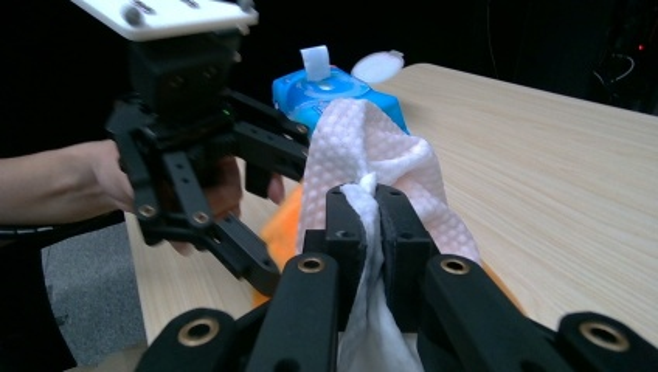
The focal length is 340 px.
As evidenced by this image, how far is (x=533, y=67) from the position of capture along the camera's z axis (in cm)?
142.6

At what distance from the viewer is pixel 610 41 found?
139.1 centimetres

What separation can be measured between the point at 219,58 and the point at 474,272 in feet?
0.547

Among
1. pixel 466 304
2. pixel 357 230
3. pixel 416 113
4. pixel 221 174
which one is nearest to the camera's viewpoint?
pixel 466 304

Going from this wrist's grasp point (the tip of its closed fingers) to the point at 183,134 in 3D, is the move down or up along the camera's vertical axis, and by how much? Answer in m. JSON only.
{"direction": "up", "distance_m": 0.034}

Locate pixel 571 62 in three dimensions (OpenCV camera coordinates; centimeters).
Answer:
(101.6, -51.6, 140.0)

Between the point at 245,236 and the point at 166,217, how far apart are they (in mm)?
37

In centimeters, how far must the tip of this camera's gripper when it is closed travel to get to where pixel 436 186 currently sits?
4.0

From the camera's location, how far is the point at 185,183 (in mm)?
156

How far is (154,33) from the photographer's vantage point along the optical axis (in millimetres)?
149

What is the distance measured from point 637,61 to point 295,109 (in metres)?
1.712

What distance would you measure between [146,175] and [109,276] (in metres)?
1.329

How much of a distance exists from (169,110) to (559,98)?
1.735 feet

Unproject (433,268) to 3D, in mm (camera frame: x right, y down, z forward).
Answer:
(21, 17, 67)

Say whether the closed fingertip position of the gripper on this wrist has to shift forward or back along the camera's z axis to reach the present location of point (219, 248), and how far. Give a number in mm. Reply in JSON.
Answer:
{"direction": "forward", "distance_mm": 35}

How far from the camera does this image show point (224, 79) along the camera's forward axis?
0.631 ft

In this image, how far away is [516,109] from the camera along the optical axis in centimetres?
47.9

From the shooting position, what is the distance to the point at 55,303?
1.156 m

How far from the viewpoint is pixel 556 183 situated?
340mm

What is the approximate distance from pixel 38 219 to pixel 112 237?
1330 mm

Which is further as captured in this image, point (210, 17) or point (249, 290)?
point (249, 290)

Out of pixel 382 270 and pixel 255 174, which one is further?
pixel 255 174

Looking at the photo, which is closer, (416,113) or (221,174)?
(221,174)

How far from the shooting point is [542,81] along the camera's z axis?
145.2cm

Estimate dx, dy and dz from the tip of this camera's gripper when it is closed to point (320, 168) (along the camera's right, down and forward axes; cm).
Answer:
(-1.2, -1.3, 1.7)

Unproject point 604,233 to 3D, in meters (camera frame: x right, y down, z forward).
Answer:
(0.232, 0.040, 0.282)

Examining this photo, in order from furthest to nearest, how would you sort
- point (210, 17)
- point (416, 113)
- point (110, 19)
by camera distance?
1. point (416, 113)
2. point (210, 17)
3. point (110, 19)
